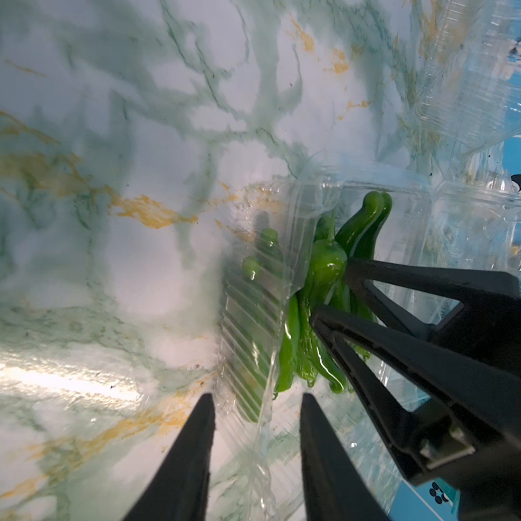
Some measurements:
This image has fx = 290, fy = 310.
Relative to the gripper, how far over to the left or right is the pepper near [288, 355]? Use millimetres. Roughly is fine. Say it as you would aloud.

Twenty-two millimetres right.

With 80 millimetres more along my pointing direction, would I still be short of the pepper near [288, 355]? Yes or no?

No.

